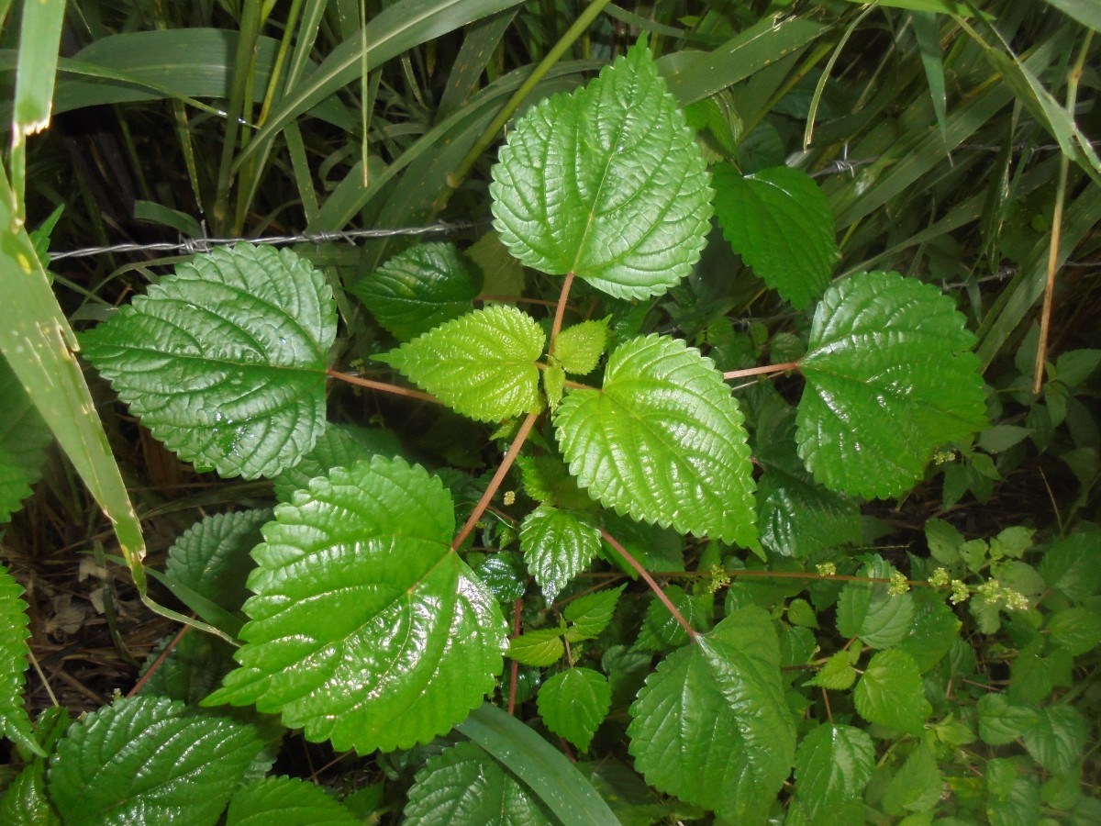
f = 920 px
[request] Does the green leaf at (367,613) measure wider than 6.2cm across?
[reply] yes
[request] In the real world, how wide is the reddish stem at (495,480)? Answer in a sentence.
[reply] That'd be about 0.3cm.
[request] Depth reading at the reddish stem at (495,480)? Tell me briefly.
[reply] Roughly 35.8cm from the viewpoint.
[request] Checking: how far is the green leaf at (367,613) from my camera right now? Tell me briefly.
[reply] Estimated at 33.7cm.
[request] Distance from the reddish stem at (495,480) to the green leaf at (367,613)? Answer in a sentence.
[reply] It comes to 6.9cm.
